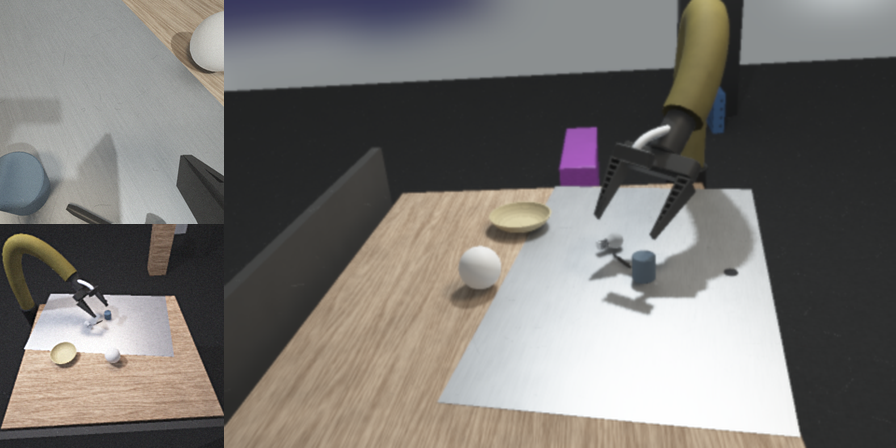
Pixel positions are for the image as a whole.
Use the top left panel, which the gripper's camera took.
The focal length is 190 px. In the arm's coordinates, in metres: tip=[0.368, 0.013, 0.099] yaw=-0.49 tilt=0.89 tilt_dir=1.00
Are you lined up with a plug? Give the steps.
Plug: pixel (85, 215)
Spot straight below the gripper: (76, 196)
Offset right in the image ≈ 0.008 m
Offset up in the image ≈ -0.014 m
Image right, in the arm's axes = (cos(yaw), sin(yaw)) = (cos(-0.49), sin(-0.49)) = (0.882, -0.471)
Image up, in the arm's axes = (-sin(yaw), cos(yaw)) = (0.471, 0.882)
Move = offset right · image right + offset up · image up = 0.008 · (0.882, -0.471) + (-0.014) · (0.471, 0.882) = (0.000, -0.016) m
Target = tip + move = (0.368, 0.013) + (0.000, -0.016) = (0.368, -0.003) m
Distance to move = √(0.000² + (-0.016)²) = 0.016 m
Lined up (within 0.02 m)? 0.016 < 0.02, so yes
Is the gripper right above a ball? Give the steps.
Ball: pixel (223, 40)
Spot straight below the gripper: (76, 196)
Offset right in the image ≈ 0.146 m
Offset up in the image ≈ 0.140 m
Image right, in the arm's axes = (cos(yaw), sin(yaw)) = (cos(-0.49), sin(-0.49)) = (0.882, -0.471)
Image up, in the arm's axes = (-sin(yaw), cos(yaw)) = (0.471, 0.882)
Move = offset right · image right + offset up · image up = 0.146 · (0.882, -0.471) + 0.140 · (0.471, 0.882) = (0.195, 0.055) m
Target = tip + move = (0.368, 0.013) + (0.195, 0.055) = (0.563, 0.068) m
Distance to move = √(0.195² + 0.055²) = 0.203 m
Lined up (within 0.02 m)? 0.203 ≥ 0.02, so no
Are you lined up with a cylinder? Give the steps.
Cylinder: pixel (17, 184)
Spot straight below the gripper: (76, 196)
Offset right in the image ≈ -0.037 m
Offset up in the image ≈ 0.002 m
Image right, in the arm's axes = (cos(yaw), sin(yaw)) = (cos(-0.49), sin(-0.49)) = (0.882, -0.471)
Image up, in the arm's axes = (-sin(yaw), cos(yaw)) = (0.471, 0.882)
Move = offset right · image right + offset up · image up = -0.037 · (0.882, -0.471) + 0.002 · (0.471, 0.882) = (-0.032, 0.019) m
Target = tip + move = (0.368, 0.013) + (-0.032, 0.019) = (0.336, 0.032) m
Distance to move = √((-0.032)² + 0.019²) = 0.037 m
Lined up (within 0.02 m)? 0.037 ≥ 0.02, so no
